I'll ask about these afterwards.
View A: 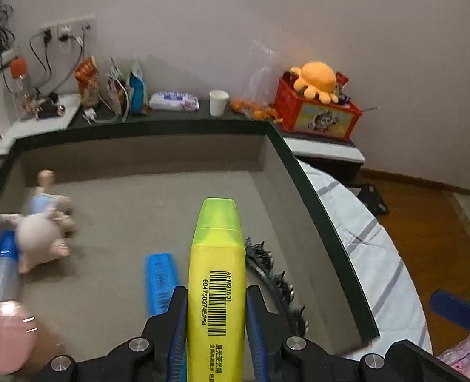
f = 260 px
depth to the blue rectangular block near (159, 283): 17.6 cm.
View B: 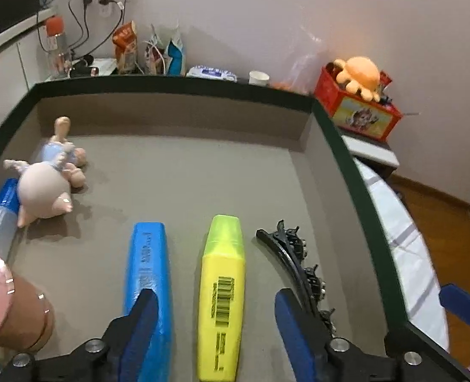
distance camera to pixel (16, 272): 13.0 cm.
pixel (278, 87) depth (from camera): 99.9 cm.
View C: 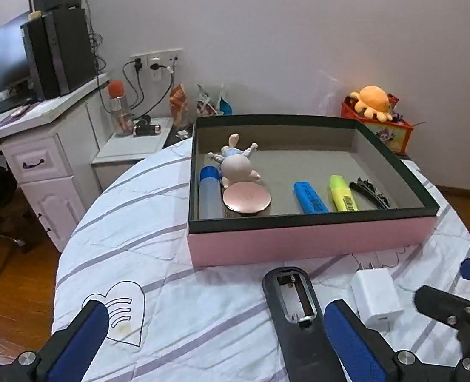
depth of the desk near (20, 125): 66.5 cm.
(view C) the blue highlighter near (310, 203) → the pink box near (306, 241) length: 6.9 cm.
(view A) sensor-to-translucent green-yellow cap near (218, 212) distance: 13.6 cm.
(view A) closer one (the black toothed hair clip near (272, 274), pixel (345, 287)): Pixel (345, 287).
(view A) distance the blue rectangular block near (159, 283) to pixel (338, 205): 22.0 cm.
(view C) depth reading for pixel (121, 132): 112.3 cm.
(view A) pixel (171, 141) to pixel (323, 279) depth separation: 8.5 cm.
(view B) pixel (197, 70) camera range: 96.3 cm.
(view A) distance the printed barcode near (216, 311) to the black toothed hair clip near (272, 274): 11.7 cm.
